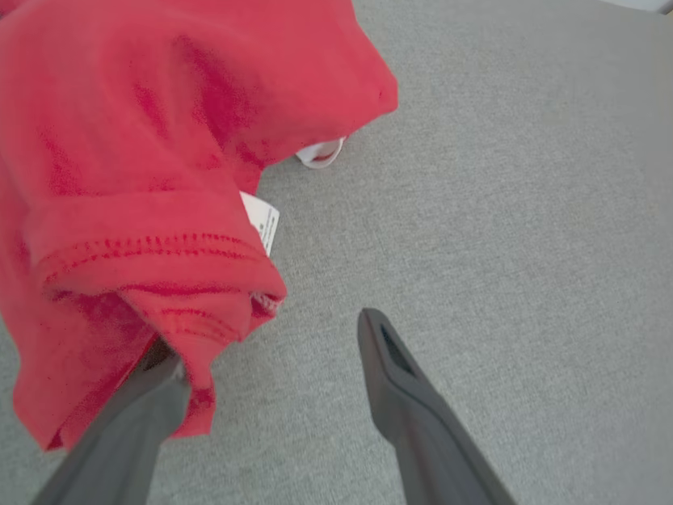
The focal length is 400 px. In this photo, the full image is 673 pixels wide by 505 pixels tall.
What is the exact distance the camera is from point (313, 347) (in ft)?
0.523

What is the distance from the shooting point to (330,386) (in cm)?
15.6

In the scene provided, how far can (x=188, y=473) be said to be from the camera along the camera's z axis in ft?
0.418

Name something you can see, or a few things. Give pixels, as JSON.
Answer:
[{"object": "seat", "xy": [494, 213]}]

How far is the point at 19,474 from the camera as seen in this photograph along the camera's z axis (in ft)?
0.429

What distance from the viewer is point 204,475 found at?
129 mm

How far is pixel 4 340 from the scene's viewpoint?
148 millimetres

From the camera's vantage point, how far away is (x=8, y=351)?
0.482 feet

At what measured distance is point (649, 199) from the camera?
0.293 m
